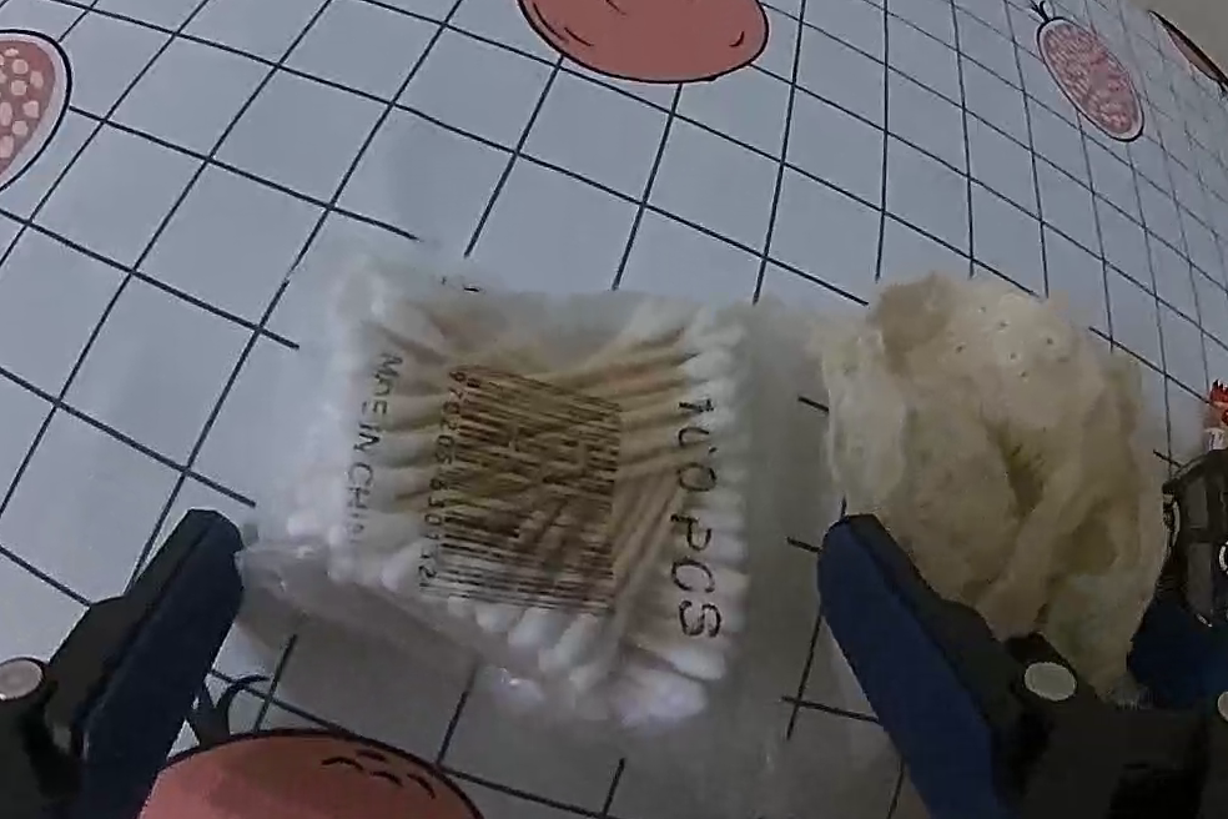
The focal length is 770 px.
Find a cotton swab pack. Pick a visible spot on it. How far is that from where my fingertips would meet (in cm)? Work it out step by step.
Where the fingertips would meet: at (523, 515), depth ~ 13.1 cm
Cotton swab pack: at (518, 476), depth ~ 10.0 cm
Ahead = object depth - fingertip depth = 10.0 - 13.1 = -3.1 cm
Right of the fingertips ~ -0.1 cm
Down from the fingertips ~ -1.4 cm
Straight-line distance = sqrt(ahead**2 + right**2 + down**2) = sqrt((-3.1)**2 + (-0.1)**2 + (-1.4)**2) = 3.4 cm
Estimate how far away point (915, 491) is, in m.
0.11
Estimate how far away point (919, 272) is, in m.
0.17
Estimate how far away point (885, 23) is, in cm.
20.8
